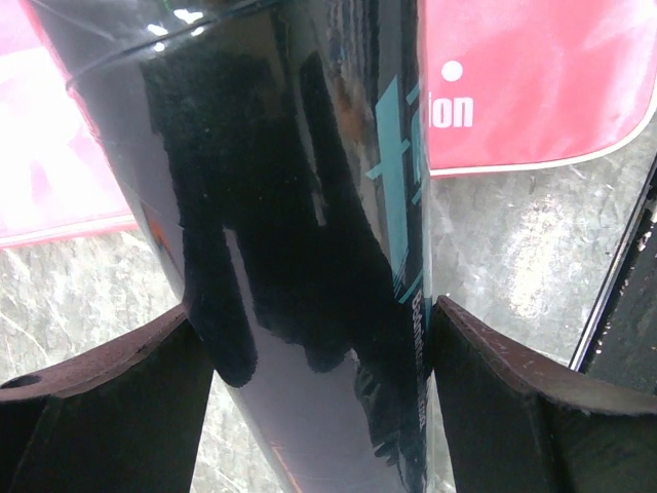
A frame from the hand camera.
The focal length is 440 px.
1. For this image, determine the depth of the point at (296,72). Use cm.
about 6.3 centimetres
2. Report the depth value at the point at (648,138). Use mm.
about 223 millimetres
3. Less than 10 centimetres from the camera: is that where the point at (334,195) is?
yep
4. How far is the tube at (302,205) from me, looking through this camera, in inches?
about 3.0 inches
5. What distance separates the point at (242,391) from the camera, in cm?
about 11.6 centimetres
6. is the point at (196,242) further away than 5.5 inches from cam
nope
